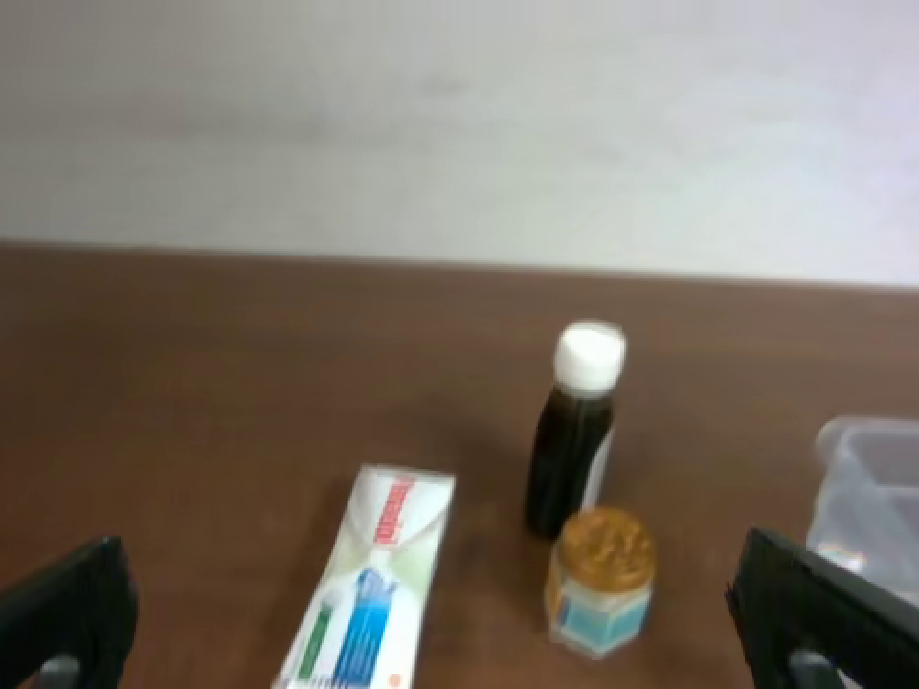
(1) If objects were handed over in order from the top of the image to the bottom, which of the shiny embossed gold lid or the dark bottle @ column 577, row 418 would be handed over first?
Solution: The dark bottle
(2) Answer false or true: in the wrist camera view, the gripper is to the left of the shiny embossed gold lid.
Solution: True
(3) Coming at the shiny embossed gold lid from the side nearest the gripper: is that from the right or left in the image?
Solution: Left
